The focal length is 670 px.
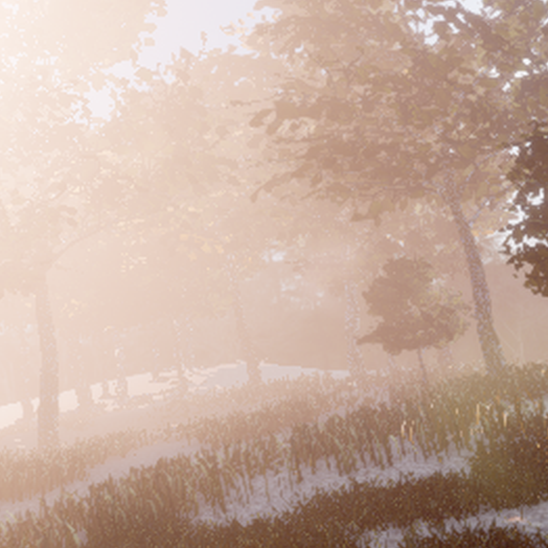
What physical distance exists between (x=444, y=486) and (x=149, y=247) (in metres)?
47.9

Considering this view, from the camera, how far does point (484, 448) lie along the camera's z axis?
17.4 metres

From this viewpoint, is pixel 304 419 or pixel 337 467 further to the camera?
pixel 304 419

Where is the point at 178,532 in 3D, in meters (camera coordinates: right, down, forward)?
(-2.11, 5.37, 14.84)

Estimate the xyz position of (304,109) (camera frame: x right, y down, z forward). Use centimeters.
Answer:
(125, -751, 2943)

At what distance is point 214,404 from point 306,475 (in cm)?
3849

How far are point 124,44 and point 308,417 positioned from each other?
31.4 metres

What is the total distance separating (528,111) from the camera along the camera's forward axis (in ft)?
98.8

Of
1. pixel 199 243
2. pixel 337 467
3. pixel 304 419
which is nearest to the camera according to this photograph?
pixel 337 467

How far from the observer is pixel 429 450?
19.5 metres

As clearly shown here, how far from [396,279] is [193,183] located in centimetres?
1369

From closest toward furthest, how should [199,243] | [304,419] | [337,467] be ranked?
[337,467]
[304,419]
[199,243]

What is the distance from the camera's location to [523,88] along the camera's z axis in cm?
2700

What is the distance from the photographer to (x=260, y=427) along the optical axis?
33.9 metres

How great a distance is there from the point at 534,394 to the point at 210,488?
15050mm

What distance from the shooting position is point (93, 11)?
44164 millimetres

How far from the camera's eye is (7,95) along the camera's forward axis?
3719cm

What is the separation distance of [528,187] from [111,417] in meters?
46.7

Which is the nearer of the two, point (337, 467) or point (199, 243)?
point (337, 467)

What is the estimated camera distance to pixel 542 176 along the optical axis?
56.0ft

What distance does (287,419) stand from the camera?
38.8 m

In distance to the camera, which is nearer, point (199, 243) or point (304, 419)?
point (304, 419)

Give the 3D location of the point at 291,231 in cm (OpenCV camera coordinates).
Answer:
(119, -377, 5332)
